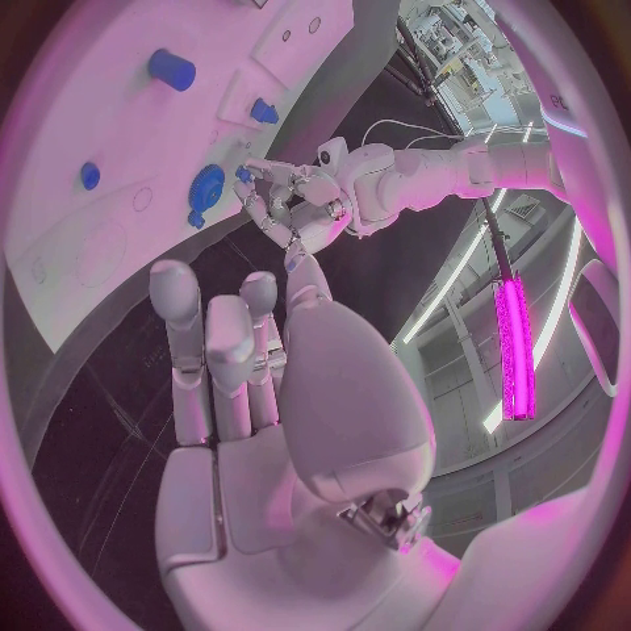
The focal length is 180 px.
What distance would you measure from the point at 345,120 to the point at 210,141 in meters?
0.607

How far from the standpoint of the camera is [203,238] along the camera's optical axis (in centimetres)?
30.4

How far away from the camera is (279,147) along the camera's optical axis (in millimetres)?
321

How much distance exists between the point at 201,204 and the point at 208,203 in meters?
0.012

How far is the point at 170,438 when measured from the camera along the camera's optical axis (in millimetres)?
508

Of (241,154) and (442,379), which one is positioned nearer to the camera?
(241,154)

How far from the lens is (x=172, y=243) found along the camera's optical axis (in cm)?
21.8

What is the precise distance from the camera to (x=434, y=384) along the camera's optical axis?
2.160 metres

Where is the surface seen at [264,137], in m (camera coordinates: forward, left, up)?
(0.248, 0.078, 0.252)

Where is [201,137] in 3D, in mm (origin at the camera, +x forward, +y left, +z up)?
(140, 122, 161)

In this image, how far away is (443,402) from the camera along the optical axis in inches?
74.89

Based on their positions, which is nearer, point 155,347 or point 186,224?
point 186,224

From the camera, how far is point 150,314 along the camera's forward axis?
0.553 meters

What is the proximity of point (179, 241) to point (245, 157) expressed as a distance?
0.157 metres

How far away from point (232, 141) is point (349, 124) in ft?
1.871

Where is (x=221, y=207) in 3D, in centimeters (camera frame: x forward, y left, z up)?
(29.1, 16.7, 16.5)

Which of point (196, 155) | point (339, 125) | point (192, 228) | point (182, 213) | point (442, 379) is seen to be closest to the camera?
point (196, 155)

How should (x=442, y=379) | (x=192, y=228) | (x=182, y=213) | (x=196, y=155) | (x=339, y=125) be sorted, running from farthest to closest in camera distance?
(x=442, y=379) > (x=339, y=125) > (x=192, y=228) > (x=182, y=213) > (x=196, y=155)

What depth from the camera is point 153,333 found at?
55.7 centimetres

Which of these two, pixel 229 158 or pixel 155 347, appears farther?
pixel 155 347

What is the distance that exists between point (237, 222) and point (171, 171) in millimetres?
296

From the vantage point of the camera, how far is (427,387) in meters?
2.248

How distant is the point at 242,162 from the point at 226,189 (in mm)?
48
